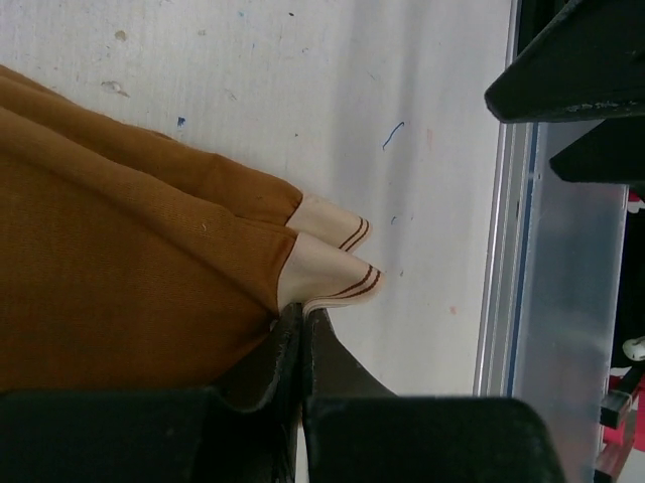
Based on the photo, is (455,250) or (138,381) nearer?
(138,381)

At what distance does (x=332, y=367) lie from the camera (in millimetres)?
87

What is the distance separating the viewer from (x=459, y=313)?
0.898ft

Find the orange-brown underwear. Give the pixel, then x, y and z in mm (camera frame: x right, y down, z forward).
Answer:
(131,283), at (-54, 10, 106)

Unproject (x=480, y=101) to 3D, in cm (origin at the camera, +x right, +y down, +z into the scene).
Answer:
(10.6, -10.1, 27.5)

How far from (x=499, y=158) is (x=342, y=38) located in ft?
0.601

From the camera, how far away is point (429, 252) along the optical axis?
23.9 centimetres

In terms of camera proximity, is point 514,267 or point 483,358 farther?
point 514,267

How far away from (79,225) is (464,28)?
0.826 ft

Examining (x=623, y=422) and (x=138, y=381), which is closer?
(x=138, y=381)

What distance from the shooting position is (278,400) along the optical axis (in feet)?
0.211

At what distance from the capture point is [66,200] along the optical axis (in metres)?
0.095

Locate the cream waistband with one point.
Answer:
(338,273)

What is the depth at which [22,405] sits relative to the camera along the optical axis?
0.033 m

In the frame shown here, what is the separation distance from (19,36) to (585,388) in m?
0.699

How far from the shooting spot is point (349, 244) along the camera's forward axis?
153mm

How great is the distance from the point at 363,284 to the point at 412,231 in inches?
3.45

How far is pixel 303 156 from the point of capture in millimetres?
161

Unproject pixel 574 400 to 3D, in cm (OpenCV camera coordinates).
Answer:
(33.2, 21.1, 52.4)
